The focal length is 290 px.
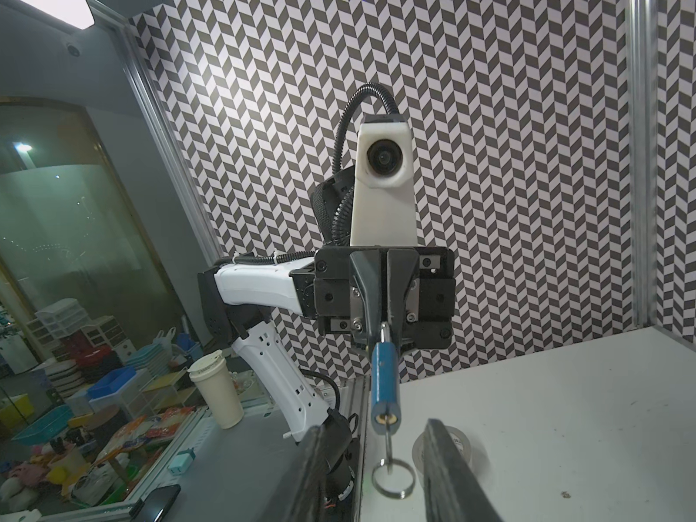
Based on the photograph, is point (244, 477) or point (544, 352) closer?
point (244, 477)

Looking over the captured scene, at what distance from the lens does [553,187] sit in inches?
25.47

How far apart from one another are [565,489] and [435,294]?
441mm

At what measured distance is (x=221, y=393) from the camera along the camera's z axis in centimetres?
77.1

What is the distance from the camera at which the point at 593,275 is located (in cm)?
68.3

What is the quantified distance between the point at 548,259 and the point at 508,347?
9.54 inches

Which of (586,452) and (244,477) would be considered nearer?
(586,452)

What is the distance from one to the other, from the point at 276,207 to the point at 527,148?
1.931 feet

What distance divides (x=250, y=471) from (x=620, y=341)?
890 mm

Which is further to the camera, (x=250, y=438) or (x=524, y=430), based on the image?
(x=250, y=438)

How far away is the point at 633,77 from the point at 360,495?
37.01 inches

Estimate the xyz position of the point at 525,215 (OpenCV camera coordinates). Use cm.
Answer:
(42.2, -10.0, 66.9)

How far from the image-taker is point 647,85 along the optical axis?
562 mm

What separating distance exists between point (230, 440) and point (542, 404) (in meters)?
0.74

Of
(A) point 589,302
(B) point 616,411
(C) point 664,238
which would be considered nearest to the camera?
(B) point 616,411

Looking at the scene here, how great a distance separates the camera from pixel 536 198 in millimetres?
657

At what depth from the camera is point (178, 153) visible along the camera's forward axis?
72.1 cm

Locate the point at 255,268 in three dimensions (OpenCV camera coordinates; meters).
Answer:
(-0.130, 0.012, 0.423)

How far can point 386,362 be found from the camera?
11.3cm

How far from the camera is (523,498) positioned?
0.41m

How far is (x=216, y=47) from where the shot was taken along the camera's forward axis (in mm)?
659

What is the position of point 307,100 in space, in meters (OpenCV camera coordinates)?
(-0.085, -0.327, 0.662)

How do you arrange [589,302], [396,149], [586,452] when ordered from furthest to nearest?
[589,302] > [586,452] > [396,149]
